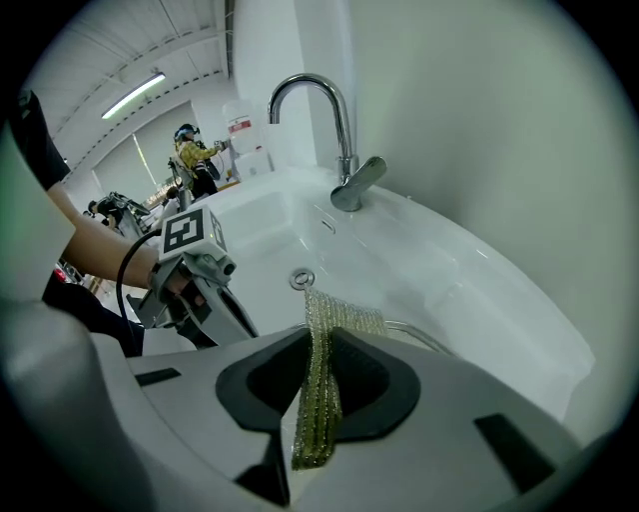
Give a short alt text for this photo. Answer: Gripper holding a striped cloth over a white sink
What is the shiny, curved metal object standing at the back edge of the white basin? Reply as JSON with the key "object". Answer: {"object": "faucet"}
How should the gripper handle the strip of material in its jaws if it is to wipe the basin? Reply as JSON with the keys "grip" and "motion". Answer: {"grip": "keep the jaws closed firmly on the strip so it doesn't slip out", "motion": "lower the loose end onto the basin and sweep it gently along the surface, keeping the hard jaws off it"}
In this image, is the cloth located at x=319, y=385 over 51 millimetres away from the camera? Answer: Yes
